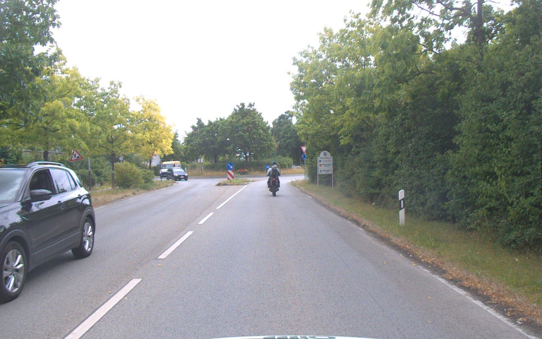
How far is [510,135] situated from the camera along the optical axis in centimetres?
803

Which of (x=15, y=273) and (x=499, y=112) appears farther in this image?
(x=499, y=112)

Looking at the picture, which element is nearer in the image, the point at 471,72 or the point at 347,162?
the point at 471,72

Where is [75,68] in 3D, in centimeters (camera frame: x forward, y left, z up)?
(2139, 938, 439)

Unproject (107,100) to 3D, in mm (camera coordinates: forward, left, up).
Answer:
(21165, 7798, 2904)

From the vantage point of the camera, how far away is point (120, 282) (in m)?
5.97

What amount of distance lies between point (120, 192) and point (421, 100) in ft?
65.3

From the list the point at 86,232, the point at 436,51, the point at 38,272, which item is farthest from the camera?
the point at 436,51

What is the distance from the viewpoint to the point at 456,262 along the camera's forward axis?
703cm

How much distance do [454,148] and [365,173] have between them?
7494mm

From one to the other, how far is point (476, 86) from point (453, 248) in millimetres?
3167

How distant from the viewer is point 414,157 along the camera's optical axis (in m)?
13.3

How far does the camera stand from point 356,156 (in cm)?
2220

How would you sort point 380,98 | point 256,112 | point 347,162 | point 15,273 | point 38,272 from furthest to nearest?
1. point 256,112
2. point 347,162
3. point 380,98
4. point 38,272
5. point 15,273

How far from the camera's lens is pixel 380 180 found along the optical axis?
57.4ft

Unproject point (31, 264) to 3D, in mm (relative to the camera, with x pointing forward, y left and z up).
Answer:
(5592, 2998, -1143)

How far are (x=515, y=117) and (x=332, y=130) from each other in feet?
65.0

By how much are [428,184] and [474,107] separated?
130 inches

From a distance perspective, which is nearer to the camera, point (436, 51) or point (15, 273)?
point (15, 273)

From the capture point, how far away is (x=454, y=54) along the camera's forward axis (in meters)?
11.8

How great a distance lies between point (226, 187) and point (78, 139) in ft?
47.5

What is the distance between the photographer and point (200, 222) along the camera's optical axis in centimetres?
1228

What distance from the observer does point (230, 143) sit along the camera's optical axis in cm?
6866
